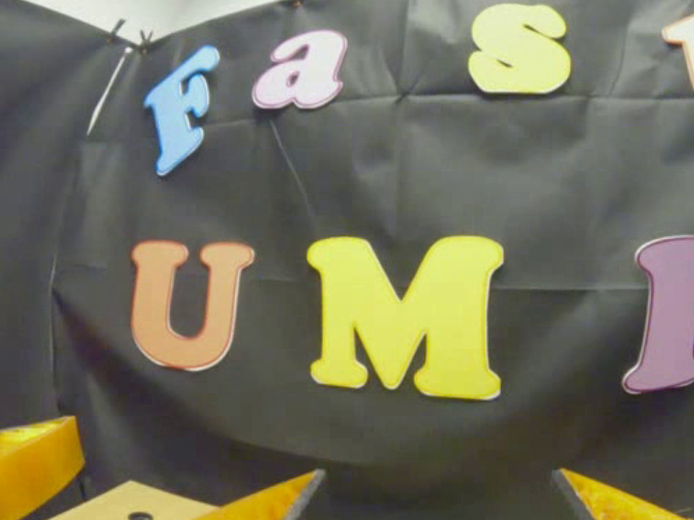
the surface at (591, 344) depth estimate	65.0 centimeters
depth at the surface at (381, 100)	87.7 centimeters
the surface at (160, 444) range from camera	92.7 centimeters
